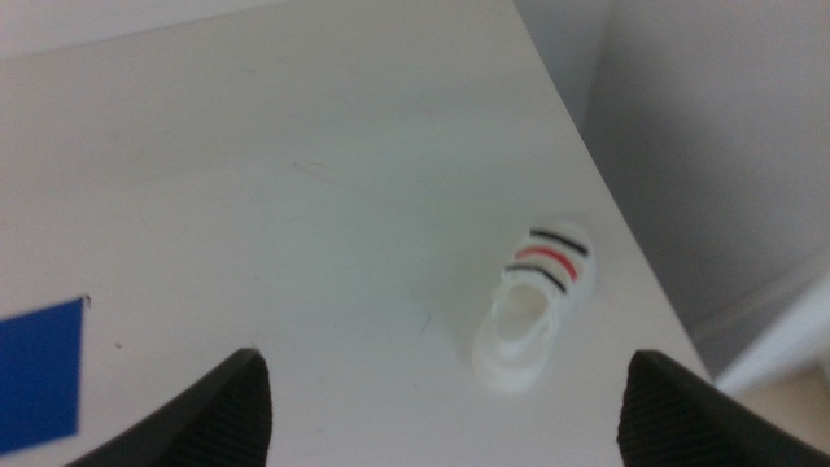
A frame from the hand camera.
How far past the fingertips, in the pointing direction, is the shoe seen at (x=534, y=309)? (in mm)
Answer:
For the fingertips to be even with the shoe seen at (x=534, y=309), the arm must advance 217mm.
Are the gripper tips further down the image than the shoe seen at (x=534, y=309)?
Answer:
Yes.
